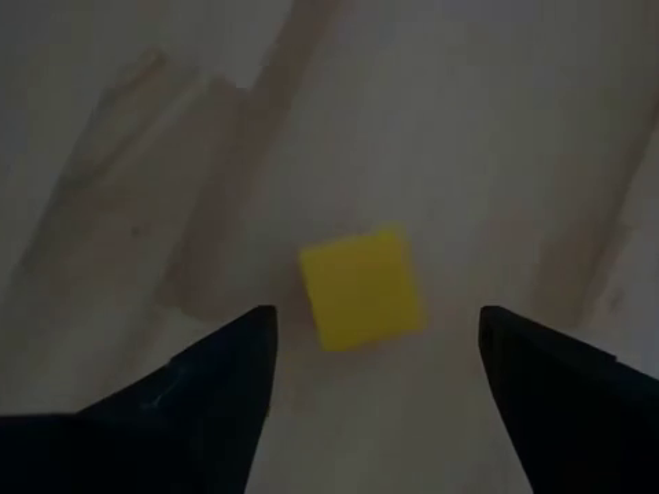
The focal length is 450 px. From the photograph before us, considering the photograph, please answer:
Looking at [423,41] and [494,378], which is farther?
[423,41]

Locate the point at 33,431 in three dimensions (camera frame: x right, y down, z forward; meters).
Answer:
(-0.023, 0.014, 0.035)

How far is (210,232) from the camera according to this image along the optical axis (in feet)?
0.51

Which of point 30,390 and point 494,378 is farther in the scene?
point 30,390

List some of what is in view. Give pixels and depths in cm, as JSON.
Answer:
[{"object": "yellow cube", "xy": [363, 287], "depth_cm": 12.6}]

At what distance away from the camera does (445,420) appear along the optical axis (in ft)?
0.50

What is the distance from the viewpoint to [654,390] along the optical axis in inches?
2.53

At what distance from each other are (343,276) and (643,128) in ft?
0.42

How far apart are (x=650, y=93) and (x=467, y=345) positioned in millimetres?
116

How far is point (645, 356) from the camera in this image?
15.4 centimetres

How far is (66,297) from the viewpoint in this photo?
0.500ft

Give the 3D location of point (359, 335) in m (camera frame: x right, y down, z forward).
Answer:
(0.008, 0.025, 0.126)

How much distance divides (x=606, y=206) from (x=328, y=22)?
120 millimetres

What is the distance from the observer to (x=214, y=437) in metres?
0.07

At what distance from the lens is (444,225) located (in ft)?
0.51

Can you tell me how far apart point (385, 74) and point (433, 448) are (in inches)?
5.20

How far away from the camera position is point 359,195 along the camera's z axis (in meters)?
0.16
